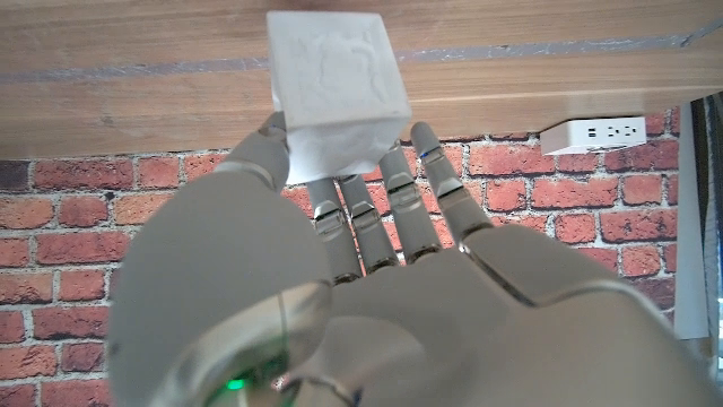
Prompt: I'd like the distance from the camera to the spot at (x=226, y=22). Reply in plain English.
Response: About 7.4 inches from the camera.

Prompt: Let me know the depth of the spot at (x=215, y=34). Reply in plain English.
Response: Approximately 7.9 inches.

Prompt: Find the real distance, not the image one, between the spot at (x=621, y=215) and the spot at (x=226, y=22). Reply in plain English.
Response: It comes to 29.7 inches.

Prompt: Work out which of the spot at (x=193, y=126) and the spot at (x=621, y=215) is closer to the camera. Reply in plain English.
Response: The spot at (x=193, y=126) sits closer.

